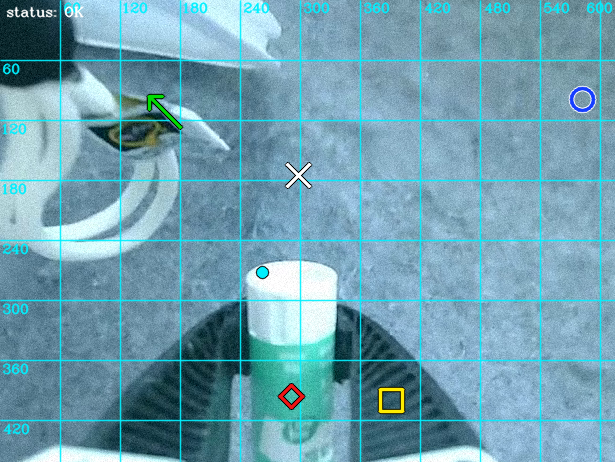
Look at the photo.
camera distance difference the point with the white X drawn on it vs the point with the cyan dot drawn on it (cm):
11.3
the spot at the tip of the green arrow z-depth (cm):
24.0
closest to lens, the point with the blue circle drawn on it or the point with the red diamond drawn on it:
point with the red diamond drawn on it
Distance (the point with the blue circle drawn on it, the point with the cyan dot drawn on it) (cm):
21.4
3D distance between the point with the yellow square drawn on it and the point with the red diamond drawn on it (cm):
2.9
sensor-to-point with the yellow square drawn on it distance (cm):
9.2
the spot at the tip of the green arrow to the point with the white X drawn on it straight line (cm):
8.4
